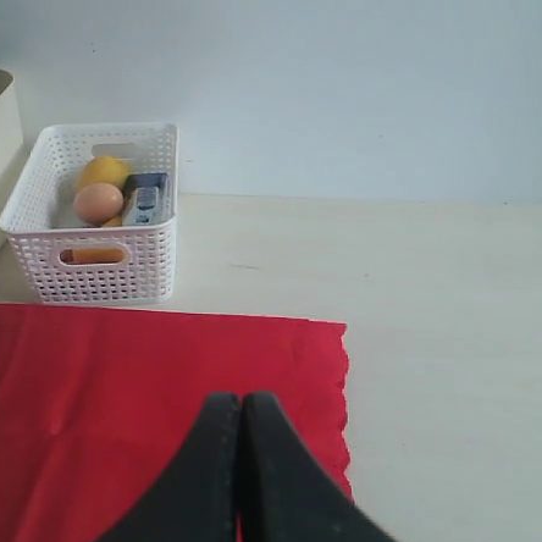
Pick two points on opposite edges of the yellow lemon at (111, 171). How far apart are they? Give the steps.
Physical size ≈ 5.1 cm
Opposite edges: (80, 173), (129, 171)
Apparent size = √((129 - 80)² + (173 - 171)²) = 49 px
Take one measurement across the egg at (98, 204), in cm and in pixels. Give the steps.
Physical size ≈ 5.1 cm
Opposite edges: (73, 204), (122, 204)
Apparent size = 122 - 73 = 49 px
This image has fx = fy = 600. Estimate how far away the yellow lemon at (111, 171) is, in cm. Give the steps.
Distance from the camera = focal length × physical size / apparent size = 600 × 5.1 / 49 = 62.4 cm
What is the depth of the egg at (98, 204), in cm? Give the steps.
Distance from the camera = focal length × physical size / apparent size = 600 × 5.1 / 49 = 62.4 cm
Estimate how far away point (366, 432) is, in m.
0.43
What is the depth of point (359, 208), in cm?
68.0
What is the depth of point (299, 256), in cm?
60.6
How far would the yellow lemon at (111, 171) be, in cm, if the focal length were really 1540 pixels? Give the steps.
Distance from the camera = focal length × physical size / apparent size = 1540 × 5.1 / 49 = 160.3 cm
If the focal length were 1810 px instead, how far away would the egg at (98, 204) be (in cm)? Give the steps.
Distance from the camera = focal length × physical size / apparent size = 1810 × 5.1 / 49 = 188.4 cm
